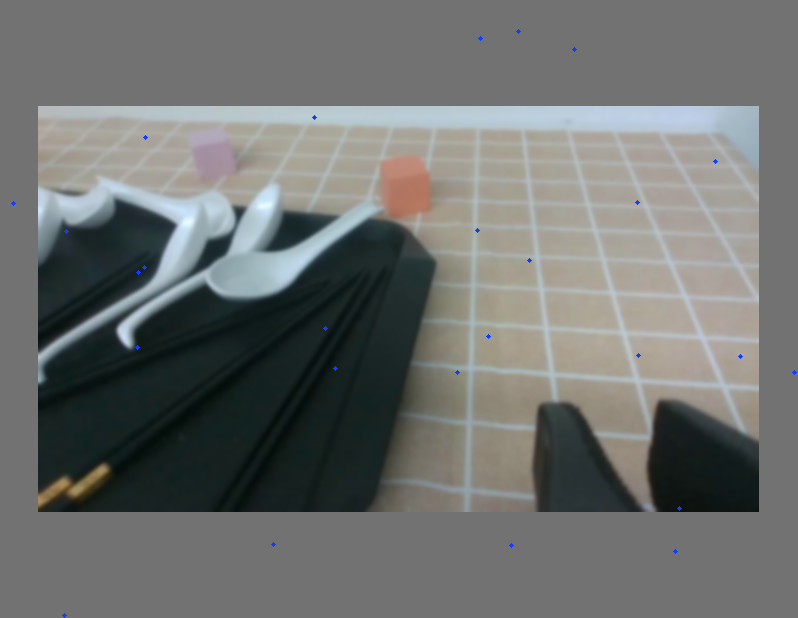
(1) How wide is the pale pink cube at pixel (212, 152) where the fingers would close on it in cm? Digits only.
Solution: 4.1
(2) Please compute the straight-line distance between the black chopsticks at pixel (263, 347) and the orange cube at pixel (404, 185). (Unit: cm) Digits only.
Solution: 19.5
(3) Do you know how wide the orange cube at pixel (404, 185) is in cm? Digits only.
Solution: 4.4
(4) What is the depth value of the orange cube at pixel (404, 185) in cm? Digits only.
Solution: 44.5
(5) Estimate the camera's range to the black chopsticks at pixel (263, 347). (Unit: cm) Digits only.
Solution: 33.9
